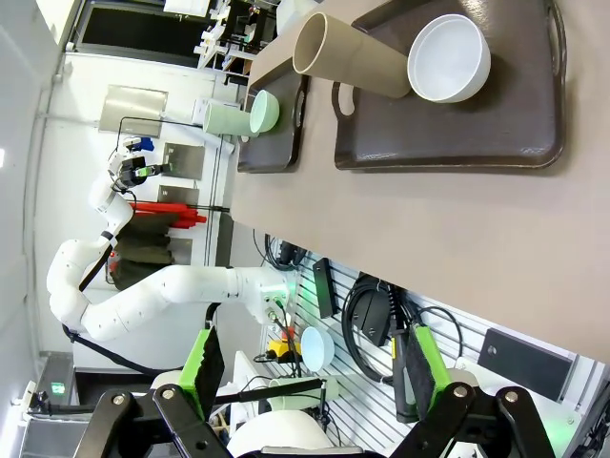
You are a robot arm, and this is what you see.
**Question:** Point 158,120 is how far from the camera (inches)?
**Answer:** Depth: 154.2 in.

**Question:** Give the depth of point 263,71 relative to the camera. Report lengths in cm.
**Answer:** Approximately 101.8 cm.

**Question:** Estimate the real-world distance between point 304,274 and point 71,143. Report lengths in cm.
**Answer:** Somewhere around 398.9 cm.

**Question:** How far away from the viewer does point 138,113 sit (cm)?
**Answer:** 378.1 cm.

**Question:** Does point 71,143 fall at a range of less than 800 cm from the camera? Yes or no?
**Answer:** yes

